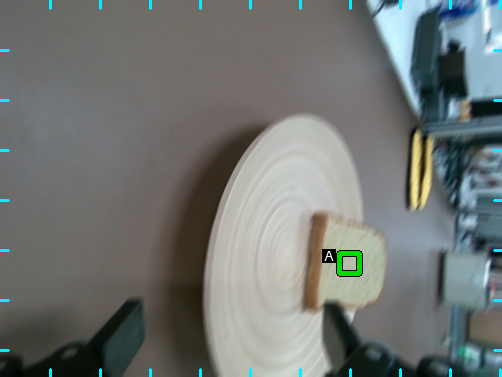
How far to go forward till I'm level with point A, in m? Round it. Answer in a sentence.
Point A is 0.22 m ahead.
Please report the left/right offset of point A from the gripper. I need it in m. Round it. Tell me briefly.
About 0.13 m to the right.
